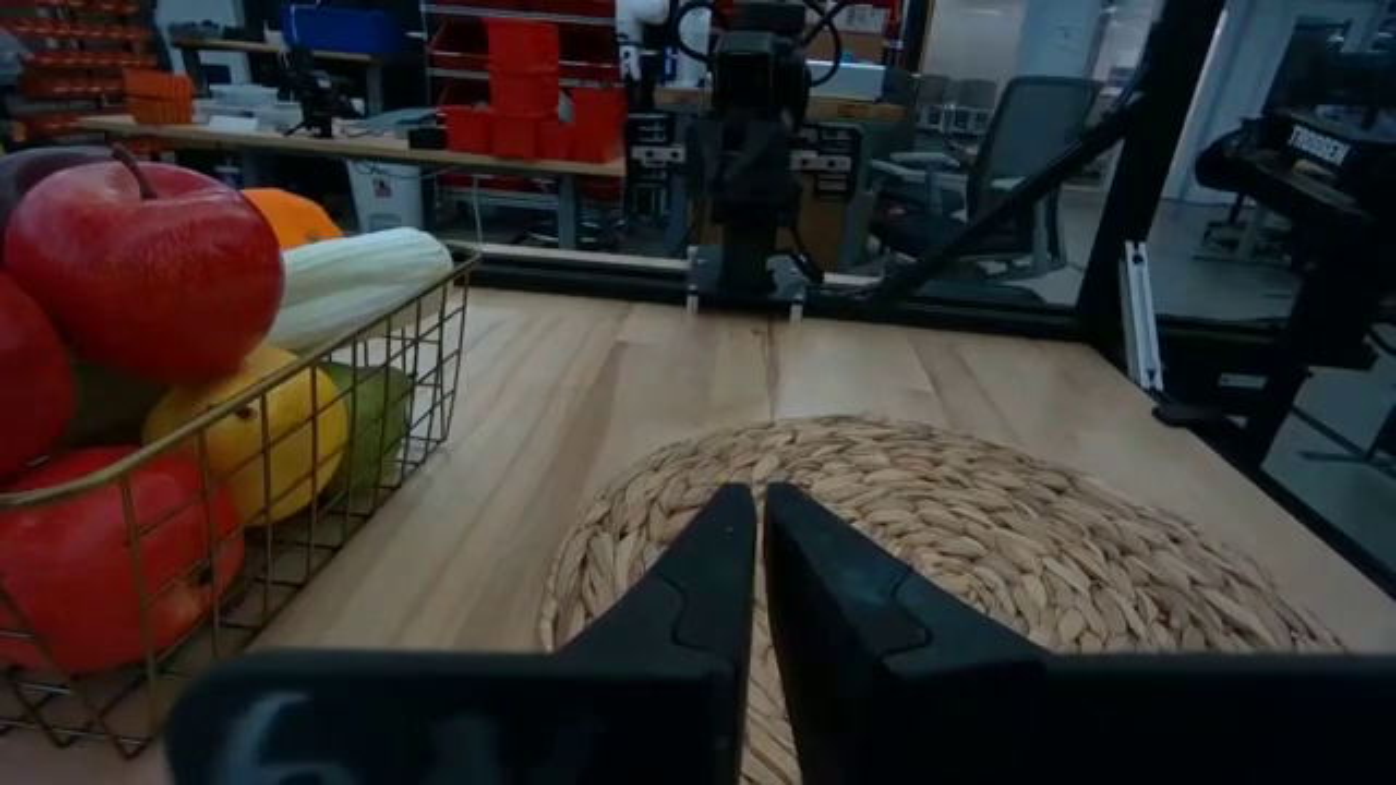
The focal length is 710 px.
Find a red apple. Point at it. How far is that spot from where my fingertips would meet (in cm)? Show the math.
Where the fingertips would meet: pixel (768, 523), depth ≈ 11.0 cm
Red apple: pixel (142, 251), depth ≈ 23.0 cm
Ahead = object depth − fingertip depth = 23.0 − 11.0 = 12.0 cm
Right of the fingertips ≈ -19.4 cm
Down from the fingertips ≈ -6.8 cm
Total distance = √(ahead² + right² + down²) = √(12.0² + (-19.4)² + (-6.8)²) = 23.8 cm
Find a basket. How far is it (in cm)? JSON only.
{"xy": [70, 701], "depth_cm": 25.7}
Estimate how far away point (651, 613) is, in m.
0.065
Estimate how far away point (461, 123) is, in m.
2.180
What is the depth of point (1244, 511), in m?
0.452
